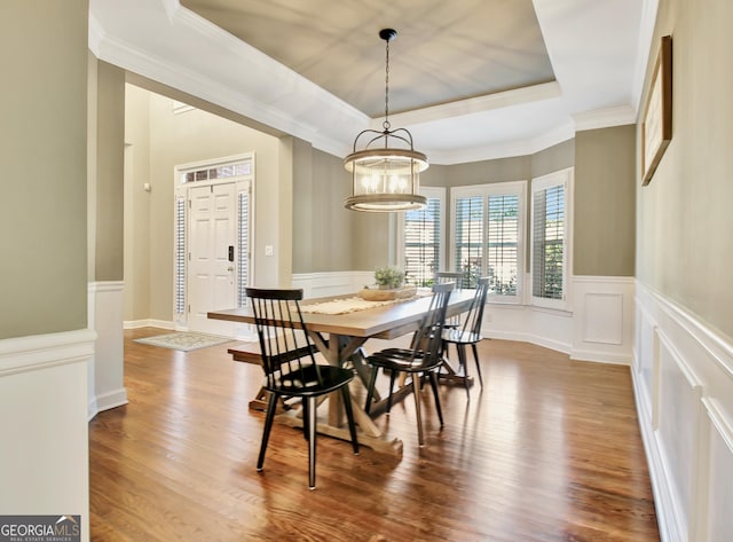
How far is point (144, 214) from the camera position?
21.2ft

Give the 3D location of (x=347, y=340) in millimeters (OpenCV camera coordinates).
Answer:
(-122, 450, 2605)

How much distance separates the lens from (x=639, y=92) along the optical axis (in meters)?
3.57

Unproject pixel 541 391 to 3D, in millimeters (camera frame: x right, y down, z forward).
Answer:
(1495, 1029, 3459)

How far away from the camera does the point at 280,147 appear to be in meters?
4.94

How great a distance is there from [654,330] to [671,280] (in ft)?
1.92

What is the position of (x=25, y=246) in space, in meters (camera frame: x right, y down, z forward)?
(-0.85, -0.06, 1.01)

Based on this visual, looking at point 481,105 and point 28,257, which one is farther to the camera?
point 481,105

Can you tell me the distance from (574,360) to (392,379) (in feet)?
9.50

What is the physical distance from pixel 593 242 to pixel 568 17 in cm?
251

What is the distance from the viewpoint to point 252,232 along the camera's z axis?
212 inches

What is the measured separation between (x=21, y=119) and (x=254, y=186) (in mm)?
4504

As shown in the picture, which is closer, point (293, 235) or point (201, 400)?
point (201, 400)

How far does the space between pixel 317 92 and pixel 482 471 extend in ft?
12.5

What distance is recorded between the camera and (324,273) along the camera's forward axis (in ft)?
18.2

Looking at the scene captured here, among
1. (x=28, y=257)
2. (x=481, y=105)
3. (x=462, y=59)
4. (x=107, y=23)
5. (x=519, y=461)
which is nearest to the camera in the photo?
(x=28, y=257)

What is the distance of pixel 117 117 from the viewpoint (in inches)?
119

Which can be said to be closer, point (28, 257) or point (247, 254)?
point (28, 257)

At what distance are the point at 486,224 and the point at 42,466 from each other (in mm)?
5605

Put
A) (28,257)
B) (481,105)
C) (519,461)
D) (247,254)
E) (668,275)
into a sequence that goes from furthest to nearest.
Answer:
1. (247,254)
2. (481,105)
3. (519,461)
4. (668,275)
5. (28,257)

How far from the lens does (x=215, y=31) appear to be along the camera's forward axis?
122 inches

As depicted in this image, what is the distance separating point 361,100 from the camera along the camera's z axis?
461 cm

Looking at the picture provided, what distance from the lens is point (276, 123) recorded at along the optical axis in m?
4.56
